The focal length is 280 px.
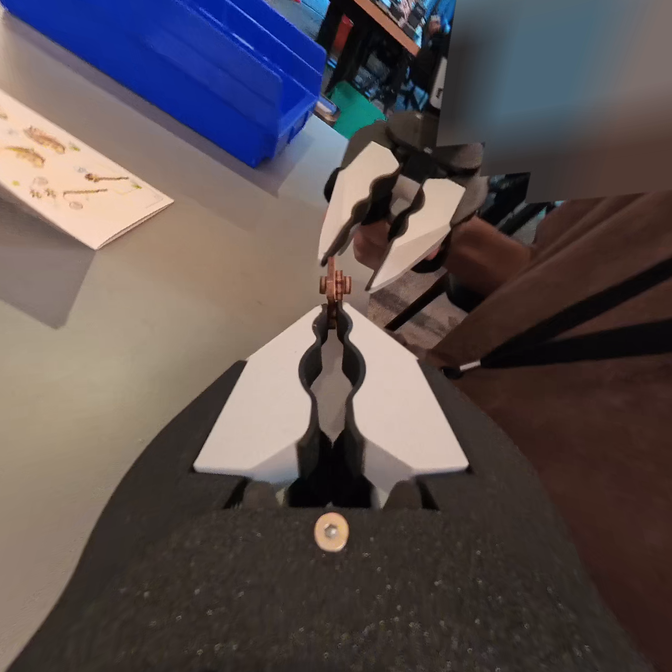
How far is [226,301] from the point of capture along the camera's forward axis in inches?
9.32

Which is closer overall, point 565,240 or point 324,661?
point 324,661

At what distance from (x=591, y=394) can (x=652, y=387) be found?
2.6cm

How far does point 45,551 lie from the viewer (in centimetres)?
12.6

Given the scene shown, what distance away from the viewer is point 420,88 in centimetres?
331.3

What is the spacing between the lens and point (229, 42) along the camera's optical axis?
0.836ft

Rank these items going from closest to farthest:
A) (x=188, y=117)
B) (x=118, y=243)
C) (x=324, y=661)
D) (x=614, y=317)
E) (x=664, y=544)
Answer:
1. (x=324, y=661)
2. (x=664, y=544)
3. (x=614, y=317)
4. (x=118, y=243)
5. (x=188, y=117)

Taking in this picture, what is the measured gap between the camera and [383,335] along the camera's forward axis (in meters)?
0.110

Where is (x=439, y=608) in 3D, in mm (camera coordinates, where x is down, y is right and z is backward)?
(40, 15, -41)

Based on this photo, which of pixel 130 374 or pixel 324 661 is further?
pixel 130 374

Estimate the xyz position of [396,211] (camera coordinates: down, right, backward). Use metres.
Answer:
(-0.095, 0.046, -0.215)

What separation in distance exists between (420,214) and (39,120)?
12.64 inches

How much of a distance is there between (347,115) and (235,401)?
8.232 ft

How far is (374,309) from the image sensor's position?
1370mm

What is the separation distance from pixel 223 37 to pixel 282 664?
0.391 meters

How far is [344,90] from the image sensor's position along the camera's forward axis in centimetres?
205.5

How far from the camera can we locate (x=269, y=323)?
9.74 inches

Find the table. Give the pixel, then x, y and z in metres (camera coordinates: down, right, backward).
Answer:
(109,345), at (0.006, -0.143, -0.178)
